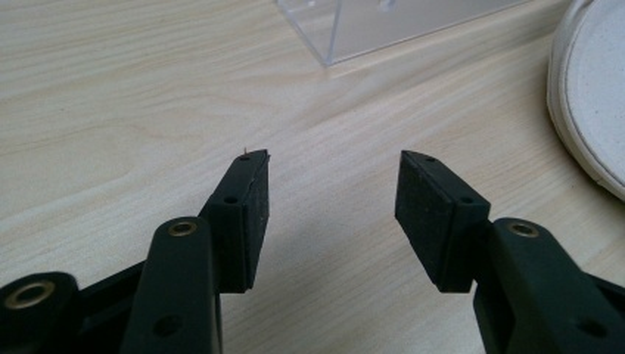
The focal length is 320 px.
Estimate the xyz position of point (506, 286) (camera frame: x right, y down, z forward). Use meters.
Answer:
(0.038, 0.022, 0.063)

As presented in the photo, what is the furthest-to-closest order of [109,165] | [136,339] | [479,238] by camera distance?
[109,165] → [479,238] → [136,339]

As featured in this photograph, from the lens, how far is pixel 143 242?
12.3 centimetres

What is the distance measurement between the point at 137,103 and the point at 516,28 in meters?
0.240

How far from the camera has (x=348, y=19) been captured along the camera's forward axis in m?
0.153

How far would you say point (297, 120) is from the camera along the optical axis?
0.521 ft

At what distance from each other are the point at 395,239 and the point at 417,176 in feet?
0.162

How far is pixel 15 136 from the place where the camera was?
0.137m

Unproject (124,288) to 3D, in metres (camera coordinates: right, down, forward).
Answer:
(-0.040, 0.024, 0.068)

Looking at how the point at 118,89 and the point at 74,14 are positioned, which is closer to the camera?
the point at 118,89

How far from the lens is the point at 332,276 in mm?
125

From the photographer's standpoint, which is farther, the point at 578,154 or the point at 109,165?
the point at 578,154

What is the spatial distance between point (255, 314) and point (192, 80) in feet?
0.386

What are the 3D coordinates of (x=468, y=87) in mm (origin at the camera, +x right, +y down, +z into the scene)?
(89, -52, 183)

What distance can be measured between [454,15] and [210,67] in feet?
0.492

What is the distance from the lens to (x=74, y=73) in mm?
157

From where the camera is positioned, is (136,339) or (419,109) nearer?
(136,339)

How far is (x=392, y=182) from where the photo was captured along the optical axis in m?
0.148

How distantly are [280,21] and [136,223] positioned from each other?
139mm

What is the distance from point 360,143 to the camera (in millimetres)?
156

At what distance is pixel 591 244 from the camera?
14.4 cm

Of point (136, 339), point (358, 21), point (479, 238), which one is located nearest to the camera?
point (136, 339)
